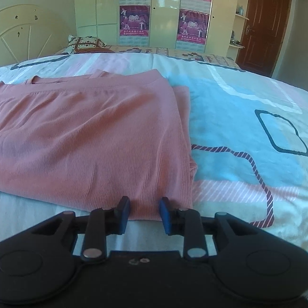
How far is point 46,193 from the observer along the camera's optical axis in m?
0.149

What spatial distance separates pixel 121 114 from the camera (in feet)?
0.726

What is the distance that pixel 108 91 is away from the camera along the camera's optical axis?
0.890 ft

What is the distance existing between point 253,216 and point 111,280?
0.160 meters

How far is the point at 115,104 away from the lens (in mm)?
238

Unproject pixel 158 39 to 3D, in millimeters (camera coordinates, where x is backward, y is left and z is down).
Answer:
(-1997, -71, -1525)

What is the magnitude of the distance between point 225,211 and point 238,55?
3.177 m

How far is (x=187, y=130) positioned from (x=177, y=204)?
0.112 meters

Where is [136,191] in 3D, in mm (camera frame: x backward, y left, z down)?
(-147, 15, 32)

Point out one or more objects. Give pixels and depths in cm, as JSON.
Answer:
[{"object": "patterned bedsheet", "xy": [256, 142], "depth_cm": 23.6}]

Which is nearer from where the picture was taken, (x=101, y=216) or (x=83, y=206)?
(x=101, y=216)

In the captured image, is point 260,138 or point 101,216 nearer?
point 101,216

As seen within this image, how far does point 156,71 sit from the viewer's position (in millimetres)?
319

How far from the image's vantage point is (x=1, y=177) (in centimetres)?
15.3

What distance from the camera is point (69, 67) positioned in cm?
39.1

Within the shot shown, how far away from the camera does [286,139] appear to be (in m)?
0.251

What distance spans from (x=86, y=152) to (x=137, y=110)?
9.5 centimetres

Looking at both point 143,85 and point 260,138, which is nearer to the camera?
point 260,138
